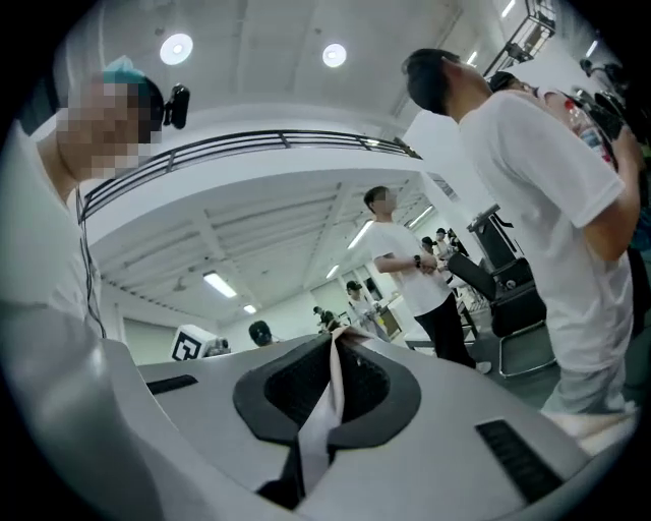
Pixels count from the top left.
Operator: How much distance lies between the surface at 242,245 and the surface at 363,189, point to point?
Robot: About 2.32 meters
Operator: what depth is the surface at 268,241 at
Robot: About 2.57 meters
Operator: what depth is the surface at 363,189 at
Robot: About 2.63 meters
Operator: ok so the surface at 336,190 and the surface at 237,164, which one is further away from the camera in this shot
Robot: The surface at 336,190
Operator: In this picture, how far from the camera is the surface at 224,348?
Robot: About 0.25 meters
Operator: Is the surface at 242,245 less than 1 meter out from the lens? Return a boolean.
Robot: False
